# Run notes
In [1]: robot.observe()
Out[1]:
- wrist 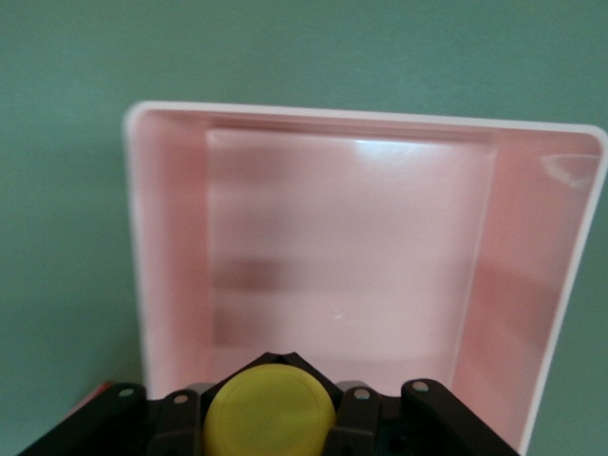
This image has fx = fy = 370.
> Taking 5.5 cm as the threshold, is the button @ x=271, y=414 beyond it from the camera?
Yes.
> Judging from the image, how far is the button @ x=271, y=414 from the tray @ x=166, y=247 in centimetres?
About 16.6 cm.
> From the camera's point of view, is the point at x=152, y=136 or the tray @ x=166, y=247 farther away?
The tray @ x=166, y=247.
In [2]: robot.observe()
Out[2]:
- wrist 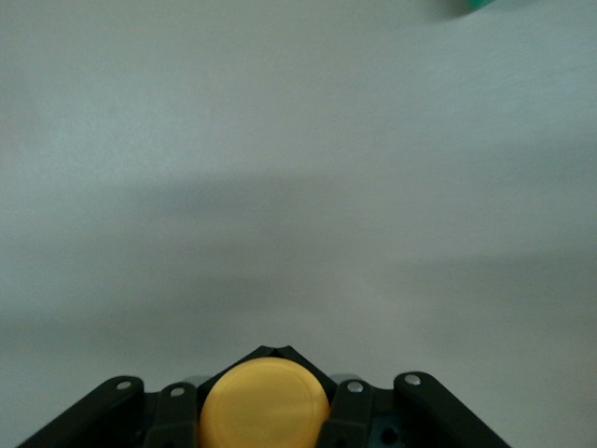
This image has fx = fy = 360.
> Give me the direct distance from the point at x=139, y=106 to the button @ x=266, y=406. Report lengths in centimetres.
About 26.4 cm.
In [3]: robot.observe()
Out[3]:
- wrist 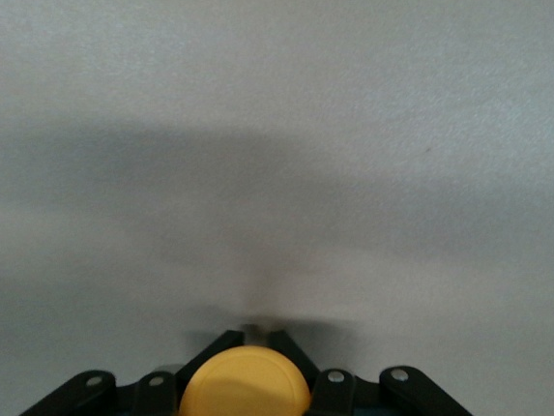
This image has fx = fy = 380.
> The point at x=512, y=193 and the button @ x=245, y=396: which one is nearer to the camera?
The button @ x=245, y=396.
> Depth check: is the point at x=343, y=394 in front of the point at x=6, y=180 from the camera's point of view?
Yes.
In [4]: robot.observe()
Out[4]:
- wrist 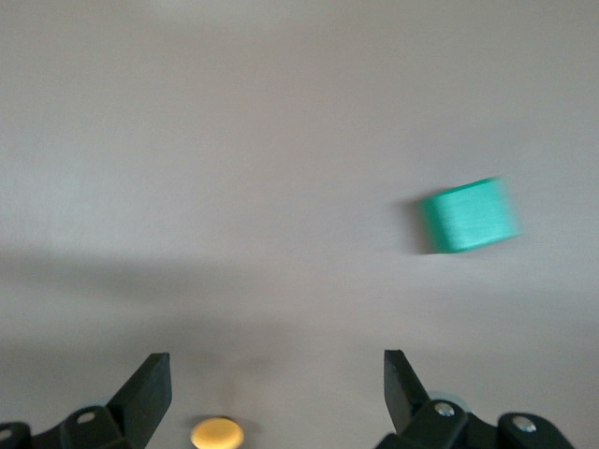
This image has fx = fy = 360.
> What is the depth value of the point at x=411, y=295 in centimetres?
About 32.3 cm.
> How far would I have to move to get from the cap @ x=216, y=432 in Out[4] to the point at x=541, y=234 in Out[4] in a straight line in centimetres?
About 33.5 cm.
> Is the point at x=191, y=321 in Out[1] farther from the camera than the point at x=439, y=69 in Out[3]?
Yes.
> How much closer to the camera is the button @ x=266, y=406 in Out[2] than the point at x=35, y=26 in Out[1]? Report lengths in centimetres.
15.7 cm.
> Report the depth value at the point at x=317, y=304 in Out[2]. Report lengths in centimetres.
About 30.6 cm.
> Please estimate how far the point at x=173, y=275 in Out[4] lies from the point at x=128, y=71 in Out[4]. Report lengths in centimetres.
About 19.7 cm.
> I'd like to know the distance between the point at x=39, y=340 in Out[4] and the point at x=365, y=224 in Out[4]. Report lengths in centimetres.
About 31.0 cm.
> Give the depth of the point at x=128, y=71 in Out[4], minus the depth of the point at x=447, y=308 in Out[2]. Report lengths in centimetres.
4.9 cm.
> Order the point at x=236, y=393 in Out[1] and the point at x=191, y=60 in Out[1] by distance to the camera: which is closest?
The point at x=236, y=393 in Out[1].
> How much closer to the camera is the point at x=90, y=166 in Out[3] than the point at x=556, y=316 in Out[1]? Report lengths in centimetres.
4.7 cm.
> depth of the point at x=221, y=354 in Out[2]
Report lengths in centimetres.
About 33.1 cm.
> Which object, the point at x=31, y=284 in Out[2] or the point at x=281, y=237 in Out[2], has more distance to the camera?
The point at x=31, y=284 in Out[2].
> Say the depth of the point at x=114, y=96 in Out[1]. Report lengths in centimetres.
About 27.2 cm.
